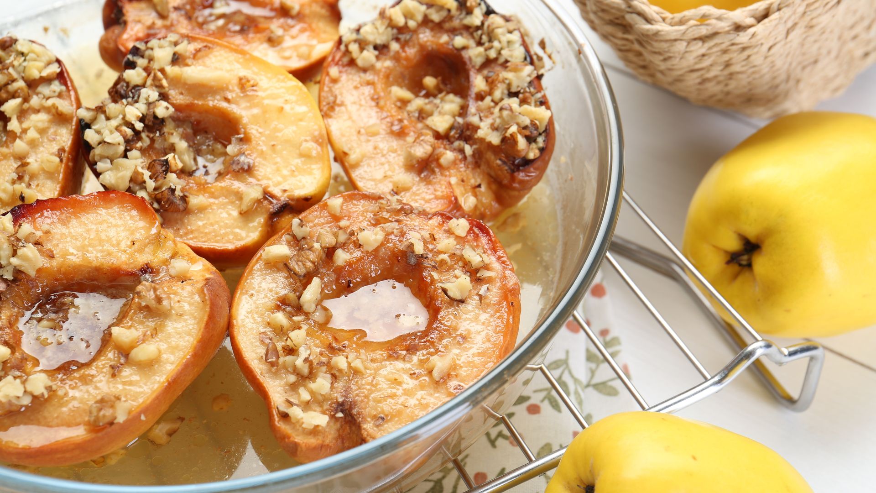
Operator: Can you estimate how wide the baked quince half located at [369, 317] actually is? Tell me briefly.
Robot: About 0.076 meters.
